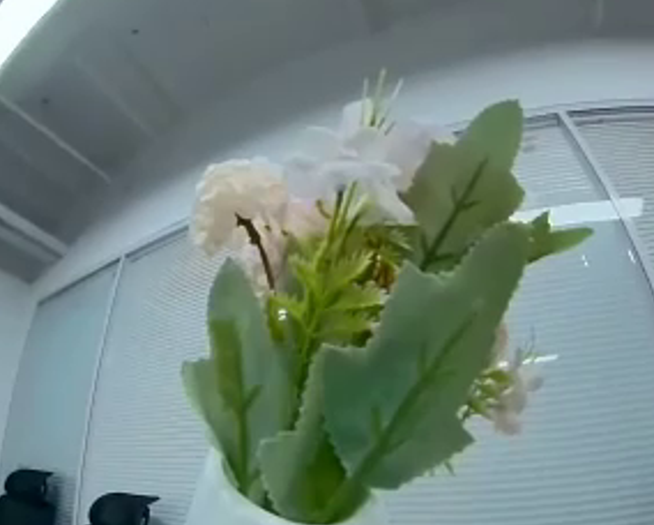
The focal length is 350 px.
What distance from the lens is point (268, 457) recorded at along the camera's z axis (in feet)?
0.232

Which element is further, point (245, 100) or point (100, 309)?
point (245, 100)

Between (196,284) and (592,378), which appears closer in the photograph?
(592,378)

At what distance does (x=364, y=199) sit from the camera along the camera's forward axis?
0.313ft

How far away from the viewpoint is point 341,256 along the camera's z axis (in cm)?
9.4

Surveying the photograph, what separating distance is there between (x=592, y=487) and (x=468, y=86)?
156.6 centimetres

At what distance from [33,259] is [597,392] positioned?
361.9cm

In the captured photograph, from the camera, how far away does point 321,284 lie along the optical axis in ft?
0.297

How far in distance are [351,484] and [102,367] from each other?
5.894 feet

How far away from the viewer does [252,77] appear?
2415 mm

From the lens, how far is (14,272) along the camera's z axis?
7.418ft

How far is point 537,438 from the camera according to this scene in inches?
27.84

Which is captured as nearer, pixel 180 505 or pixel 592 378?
pixel 592 378

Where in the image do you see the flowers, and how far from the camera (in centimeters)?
(346,259), 9.3 centimeters

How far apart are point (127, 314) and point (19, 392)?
1192 millimetres

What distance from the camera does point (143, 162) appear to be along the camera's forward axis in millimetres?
2425

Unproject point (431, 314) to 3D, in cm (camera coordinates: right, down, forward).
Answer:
(2.4, 1.1, 7.9)

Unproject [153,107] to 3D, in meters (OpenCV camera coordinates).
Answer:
(-1.224, -1.210, 2.447)
